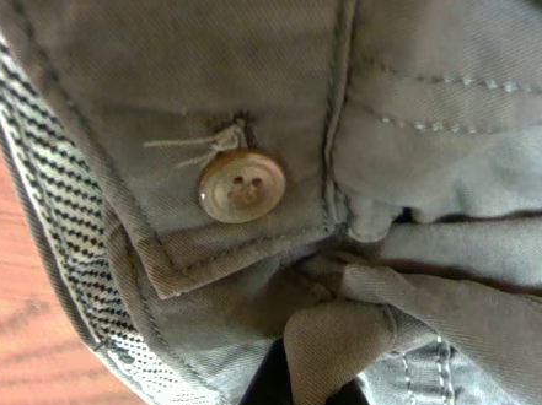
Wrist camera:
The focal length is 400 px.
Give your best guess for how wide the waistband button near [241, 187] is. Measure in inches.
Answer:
0.8
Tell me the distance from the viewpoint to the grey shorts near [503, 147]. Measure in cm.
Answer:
9.7
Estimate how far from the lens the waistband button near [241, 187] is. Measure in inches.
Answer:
3.9
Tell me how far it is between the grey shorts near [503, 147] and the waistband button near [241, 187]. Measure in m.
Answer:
0.065
